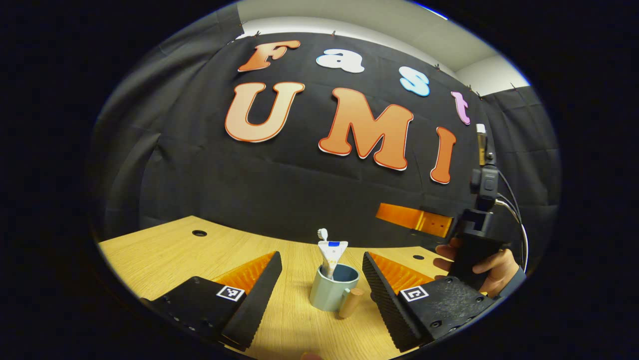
Q: For this image, determine the depth of the white toothpaste tube at pixel [333, 255].
[A] 23.8cm [B] 13.1cm
A: [A]
Q: Which of the spot at [267, 234] or the pale blue-grey cup at pixel [333, 289] is the shorter distance from the camera?
[A] the spot at [267, 234] [B] the pale blue-grey cup at pixel [333, 289]
A: [B]
Q: How far away from the viewer does the spot at [439, 125] sit?
[A] 106.8cm [B] 60.3cm
A: [B]
Q: Would you say the spot at [399, 77] is behind the spot at [243, 273], depth-wise, from the camera's view?
[A] Yes [B] No
A: [A]
Q: What depth would a depth sensor at the camera report for the spot at [355, 163]?
[A] 61.4cm [B] 122.9cm
A: [A]
